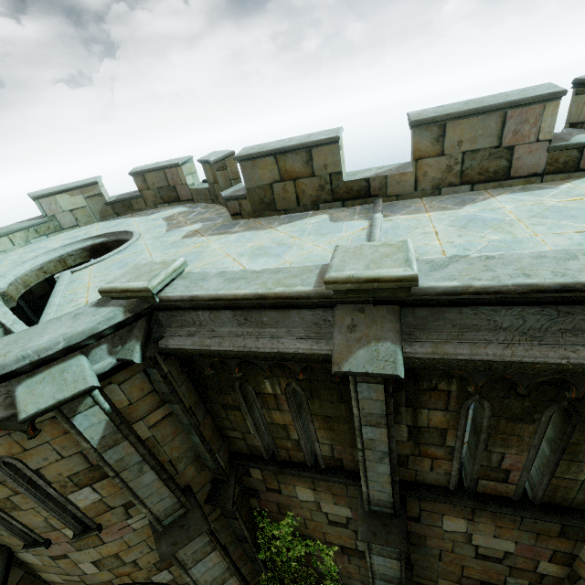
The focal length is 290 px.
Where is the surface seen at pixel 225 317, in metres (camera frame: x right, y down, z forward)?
(-0.99, 0.37, 4.32)

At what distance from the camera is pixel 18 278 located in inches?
311

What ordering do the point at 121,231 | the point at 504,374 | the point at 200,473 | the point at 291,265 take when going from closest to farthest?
1. the point at 504,374
2. the point at 291,265
3. the point at 200,473
4. the point at 121,231

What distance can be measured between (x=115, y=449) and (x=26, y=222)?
9.93 metres

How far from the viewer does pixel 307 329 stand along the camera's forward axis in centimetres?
403

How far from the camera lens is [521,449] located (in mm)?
4363

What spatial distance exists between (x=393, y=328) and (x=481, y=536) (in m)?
5.59

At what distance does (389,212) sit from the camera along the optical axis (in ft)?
18.8

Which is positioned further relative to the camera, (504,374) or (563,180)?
(563,180)

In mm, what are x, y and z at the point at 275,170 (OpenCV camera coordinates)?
(-380, -2744, 6578)

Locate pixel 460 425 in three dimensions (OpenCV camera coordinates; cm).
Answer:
(251, 199, 438)

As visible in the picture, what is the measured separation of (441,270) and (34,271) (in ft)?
34.0

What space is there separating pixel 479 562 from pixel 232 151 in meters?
10.8

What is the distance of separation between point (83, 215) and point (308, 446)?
11.6m

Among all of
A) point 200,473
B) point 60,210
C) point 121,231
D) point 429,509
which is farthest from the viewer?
point 60,210

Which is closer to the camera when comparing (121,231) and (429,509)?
(429,509)

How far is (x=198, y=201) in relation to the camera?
10617mm

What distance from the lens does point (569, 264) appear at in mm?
2918

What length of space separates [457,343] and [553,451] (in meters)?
2.62

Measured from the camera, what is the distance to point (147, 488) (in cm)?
545

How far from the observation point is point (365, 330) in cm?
337

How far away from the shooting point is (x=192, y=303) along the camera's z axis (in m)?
4.12

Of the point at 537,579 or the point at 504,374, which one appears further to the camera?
the point at 537,579
